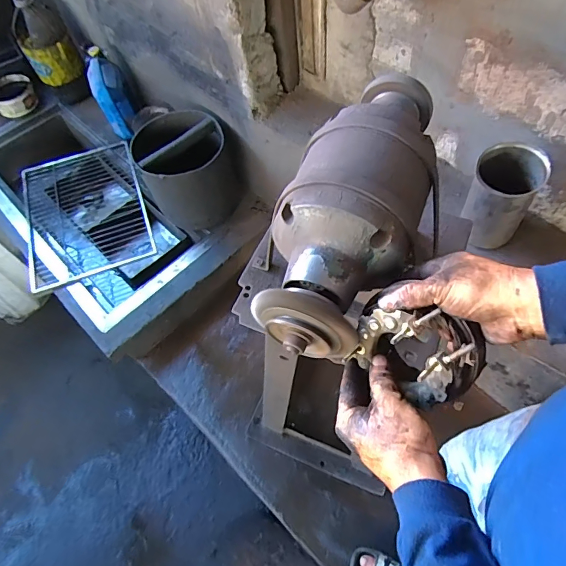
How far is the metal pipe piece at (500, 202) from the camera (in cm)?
85.0
